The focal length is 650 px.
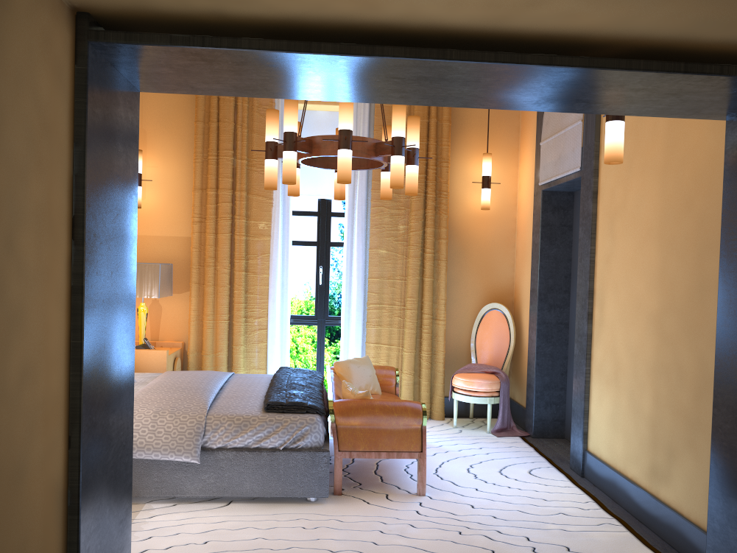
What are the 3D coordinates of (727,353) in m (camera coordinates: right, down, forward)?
(1.50, 0.32, 2.72)

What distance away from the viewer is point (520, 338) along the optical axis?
6251 mm

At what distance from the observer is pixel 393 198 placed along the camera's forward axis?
623 centimetres

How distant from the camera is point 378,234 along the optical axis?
6217 millimetres

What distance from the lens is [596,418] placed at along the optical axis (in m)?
4.48

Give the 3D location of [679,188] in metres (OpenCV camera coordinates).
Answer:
(1.68, -0.47, 3.54)

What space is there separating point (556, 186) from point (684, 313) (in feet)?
7.06

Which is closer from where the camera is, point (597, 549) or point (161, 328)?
point (597, 549)

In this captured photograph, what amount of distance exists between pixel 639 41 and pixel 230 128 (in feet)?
14.8

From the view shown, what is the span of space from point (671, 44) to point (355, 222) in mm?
4219

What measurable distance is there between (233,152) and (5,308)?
464 centimetres

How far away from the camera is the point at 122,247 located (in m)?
2.43

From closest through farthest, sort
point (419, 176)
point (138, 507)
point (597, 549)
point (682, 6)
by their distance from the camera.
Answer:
point (682, 6)
point (597, 549)
point (138, 507)
point (419, 176)

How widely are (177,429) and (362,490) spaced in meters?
1.24

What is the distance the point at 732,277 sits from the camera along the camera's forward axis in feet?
8.88

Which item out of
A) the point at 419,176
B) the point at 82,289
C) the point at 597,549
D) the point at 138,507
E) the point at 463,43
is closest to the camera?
the point at 82,289

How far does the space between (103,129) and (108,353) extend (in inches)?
30.4

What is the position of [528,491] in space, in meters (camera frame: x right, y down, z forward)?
(1.05, 1.41, 4.25)

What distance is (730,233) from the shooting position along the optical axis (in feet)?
8.96

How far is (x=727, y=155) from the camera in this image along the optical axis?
2778mm

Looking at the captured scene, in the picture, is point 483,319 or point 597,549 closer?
point 597,549

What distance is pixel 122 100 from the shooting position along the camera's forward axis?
7.86 feet
